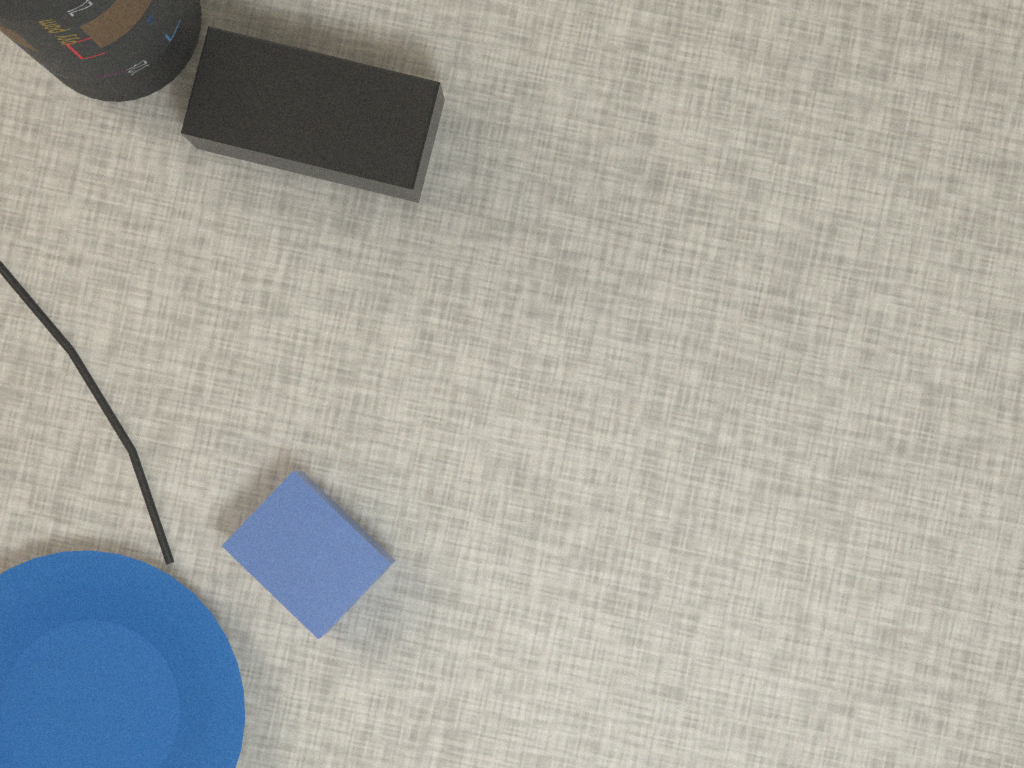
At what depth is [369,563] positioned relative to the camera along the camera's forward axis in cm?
80.3

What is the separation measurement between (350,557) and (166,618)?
0.088 m

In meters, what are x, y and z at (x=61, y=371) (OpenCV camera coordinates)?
(-0.200, -0.006, 0.840)

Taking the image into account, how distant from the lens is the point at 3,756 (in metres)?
0.825

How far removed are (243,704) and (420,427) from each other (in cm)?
14.2

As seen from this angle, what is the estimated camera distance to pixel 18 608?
0.822 metres

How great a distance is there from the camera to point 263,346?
839mm

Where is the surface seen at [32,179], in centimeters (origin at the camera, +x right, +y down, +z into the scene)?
(-21.4, -9.1, 84.5)

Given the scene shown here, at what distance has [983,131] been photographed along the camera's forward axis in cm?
84.0

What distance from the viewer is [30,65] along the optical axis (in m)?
0.847

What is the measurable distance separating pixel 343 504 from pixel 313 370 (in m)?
0.061

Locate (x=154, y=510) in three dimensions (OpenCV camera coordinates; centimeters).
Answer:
(-15.7, 5.6, 83.3)

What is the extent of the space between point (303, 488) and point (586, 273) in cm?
15.7

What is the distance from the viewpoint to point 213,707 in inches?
32.21

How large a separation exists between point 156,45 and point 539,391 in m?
0.221

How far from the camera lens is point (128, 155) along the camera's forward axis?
844mm

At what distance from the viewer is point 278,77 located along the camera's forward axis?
0.805m

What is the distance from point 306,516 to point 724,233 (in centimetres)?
22.2
